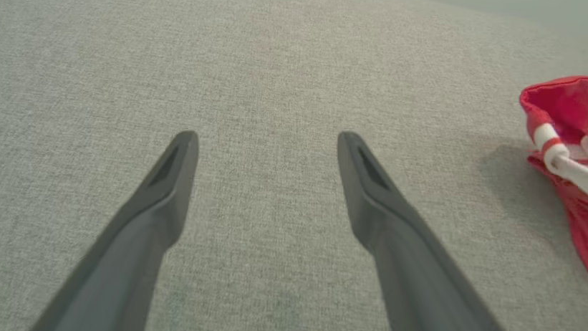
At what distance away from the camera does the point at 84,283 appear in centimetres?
6.2

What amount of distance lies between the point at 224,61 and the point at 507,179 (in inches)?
7.63

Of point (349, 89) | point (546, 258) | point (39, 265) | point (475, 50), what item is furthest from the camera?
point (475, 50)

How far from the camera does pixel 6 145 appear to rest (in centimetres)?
16.4

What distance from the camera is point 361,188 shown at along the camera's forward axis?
9.1 cm

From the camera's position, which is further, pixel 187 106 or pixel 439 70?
pixel 439 70

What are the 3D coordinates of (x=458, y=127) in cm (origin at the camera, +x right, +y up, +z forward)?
(10.9, 2.6, 24.1)

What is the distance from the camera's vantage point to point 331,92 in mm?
238

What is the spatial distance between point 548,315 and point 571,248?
1.75 inches

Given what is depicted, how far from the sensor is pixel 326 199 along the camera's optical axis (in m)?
0.19

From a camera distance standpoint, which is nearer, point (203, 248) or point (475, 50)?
point (203, 248)

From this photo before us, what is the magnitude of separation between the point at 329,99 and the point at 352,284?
0.12 metres

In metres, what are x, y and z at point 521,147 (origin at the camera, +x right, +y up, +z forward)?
(0.149, 0.013, 0.241)

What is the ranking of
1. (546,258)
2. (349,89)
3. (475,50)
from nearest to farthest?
(546,258) < (349,89) < (475,50)

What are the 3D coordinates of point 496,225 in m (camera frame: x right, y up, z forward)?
(0.107, -0.031, 0.199)

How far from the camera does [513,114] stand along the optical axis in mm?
262

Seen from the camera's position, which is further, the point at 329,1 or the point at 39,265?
the point at 329,1

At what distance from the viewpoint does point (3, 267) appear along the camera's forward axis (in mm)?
134

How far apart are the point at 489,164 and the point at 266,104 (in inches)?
5.57

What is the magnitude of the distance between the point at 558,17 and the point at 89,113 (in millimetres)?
955

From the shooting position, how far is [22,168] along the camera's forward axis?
0.521 ft

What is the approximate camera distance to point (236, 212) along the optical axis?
0.561 ft

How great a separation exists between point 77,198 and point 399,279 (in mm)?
148
